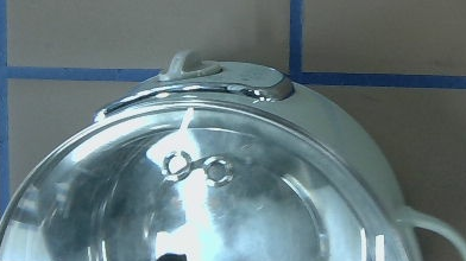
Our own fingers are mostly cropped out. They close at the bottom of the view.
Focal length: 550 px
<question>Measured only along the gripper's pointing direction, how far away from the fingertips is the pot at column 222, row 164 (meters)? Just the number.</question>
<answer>0.22</answer>
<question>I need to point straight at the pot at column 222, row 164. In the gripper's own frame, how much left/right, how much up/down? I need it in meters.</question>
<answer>left 0.08 / down 0.04</answer>
